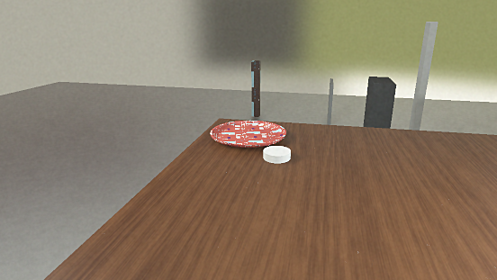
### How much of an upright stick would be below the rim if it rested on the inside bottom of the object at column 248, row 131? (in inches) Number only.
0.5

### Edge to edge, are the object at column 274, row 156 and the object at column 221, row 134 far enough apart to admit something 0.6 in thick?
yes

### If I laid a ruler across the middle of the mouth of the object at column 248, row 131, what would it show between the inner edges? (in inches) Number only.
7.2

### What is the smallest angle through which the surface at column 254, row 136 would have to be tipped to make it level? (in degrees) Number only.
0

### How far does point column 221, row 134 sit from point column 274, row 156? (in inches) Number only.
8.3

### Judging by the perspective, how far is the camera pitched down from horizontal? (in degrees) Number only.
20

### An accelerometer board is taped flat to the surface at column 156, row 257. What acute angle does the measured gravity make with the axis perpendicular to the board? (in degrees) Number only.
0

